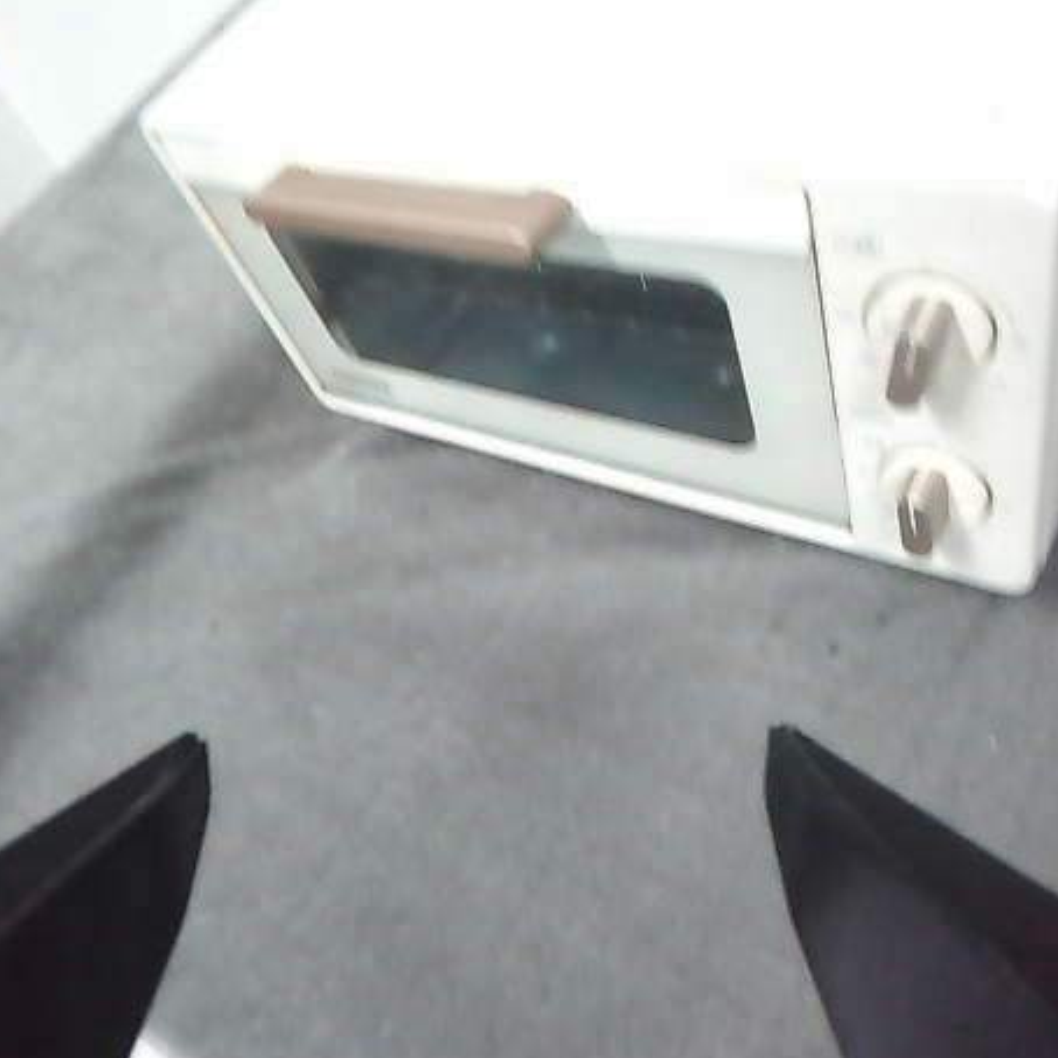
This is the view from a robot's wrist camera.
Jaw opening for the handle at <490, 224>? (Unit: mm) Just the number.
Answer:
25
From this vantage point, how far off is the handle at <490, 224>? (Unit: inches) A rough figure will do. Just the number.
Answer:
14
